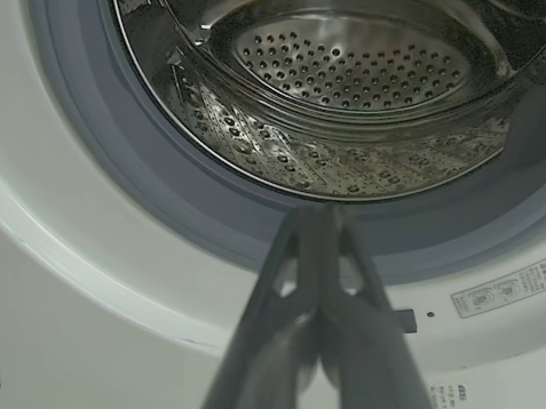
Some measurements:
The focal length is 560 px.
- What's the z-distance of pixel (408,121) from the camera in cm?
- 75.6 cm.
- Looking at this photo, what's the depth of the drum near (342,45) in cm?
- 71.3 cm.
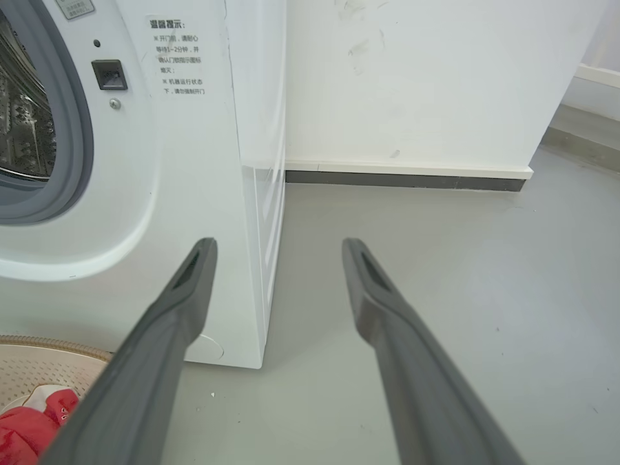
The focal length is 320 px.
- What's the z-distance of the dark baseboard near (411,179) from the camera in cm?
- 97.2 cm.
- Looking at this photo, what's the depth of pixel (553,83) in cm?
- 78.5 cm.
